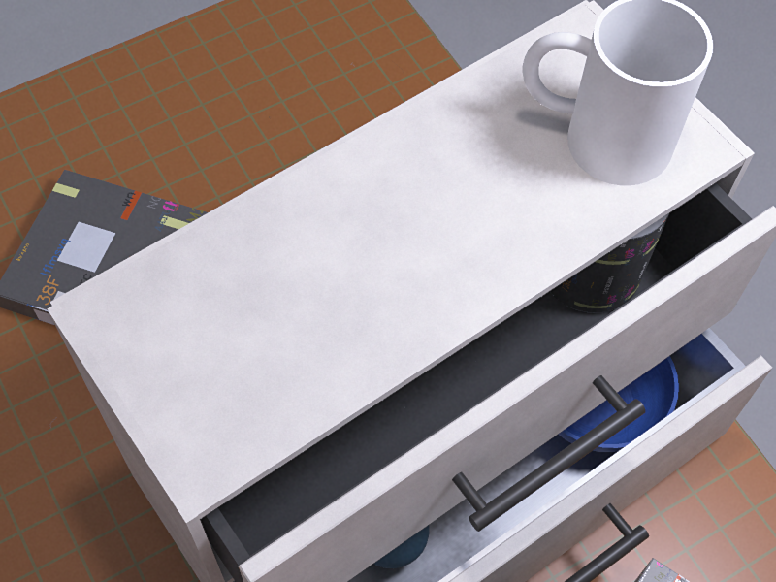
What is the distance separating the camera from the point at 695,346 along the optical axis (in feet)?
2.931

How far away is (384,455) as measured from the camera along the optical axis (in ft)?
2.573

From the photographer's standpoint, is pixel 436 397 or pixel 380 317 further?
pixel 436 397

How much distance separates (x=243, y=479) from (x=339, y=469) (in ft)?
0.505

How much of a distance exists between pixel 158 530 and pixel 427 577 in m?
0.214

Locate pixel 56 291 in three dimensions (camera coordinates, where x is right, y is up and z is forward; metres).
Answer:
(-0.280, 0.000, 0.981)

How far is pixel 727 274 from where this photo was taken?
29.45 inches

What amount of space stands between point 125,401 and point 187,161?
0.464 metres

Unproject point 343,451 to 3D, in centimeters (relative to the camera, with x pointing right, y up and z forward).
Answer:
(-3.0, -10.9, 78.5)

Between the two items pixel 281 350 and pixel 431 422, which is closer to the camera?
pixel 281 350

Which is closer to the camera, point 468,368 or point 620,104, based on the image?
point 620,104

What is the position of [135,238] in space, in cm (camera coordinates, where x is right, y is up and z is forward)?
(-22.0, 4.6, 100.8)

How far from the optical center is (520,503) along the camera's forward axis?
913 millimetres

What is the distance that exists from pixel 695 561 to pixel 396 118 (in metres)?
0.426

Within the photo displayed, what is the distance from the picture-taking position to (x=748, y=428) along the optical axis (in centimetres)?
177.1

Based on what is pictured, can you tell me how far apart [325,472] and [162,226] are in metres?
0.335

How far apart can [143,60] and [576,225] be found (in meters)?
0.582

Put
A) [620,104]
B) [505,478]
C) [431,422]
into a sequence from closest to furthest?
[620,104]
[431,422]
[505,478]

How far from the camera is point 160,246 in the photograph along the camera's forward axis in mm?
703

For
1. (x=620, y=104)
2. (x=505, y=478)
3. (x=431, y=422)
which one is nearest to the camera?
(x=620, y=104)

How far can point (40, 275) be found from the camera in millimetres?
988

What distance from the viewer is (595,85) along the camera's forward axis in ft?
2.210

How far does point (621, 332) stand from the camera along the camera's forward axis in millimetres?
693
